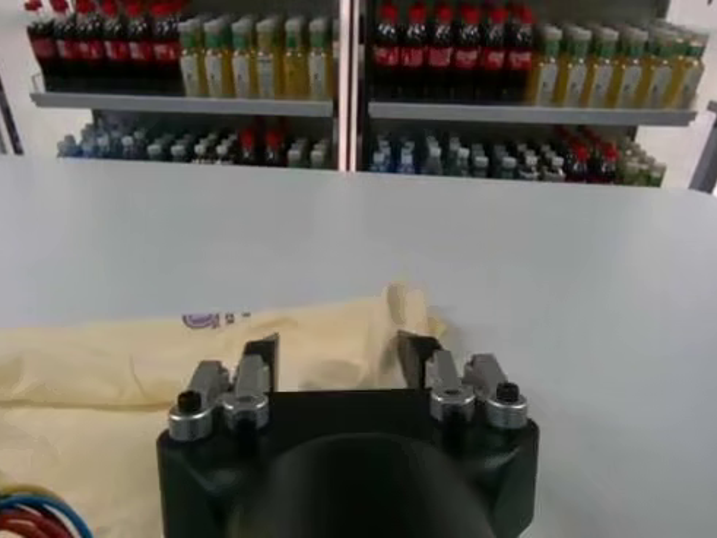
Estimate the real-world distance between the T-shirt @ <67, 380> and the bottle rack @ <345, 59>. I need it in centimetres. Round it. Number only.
111

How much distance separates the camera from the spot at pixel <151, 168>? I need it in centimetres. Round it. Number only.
61

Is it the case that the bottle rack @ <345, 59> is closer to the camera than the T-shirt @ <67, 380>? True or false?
False

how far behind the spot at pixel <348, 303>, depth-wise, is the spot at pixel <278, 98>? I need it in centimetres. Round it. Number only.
105

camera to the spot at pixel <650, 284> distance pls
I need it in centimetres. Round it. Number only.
40

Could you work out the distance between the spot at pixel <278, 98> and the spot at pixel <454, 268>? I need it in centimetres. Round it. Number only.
113

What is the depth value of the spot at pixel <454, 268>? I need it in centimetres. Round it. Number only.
41

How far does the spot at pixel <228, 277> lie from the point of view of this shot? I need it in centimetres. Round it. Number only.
39

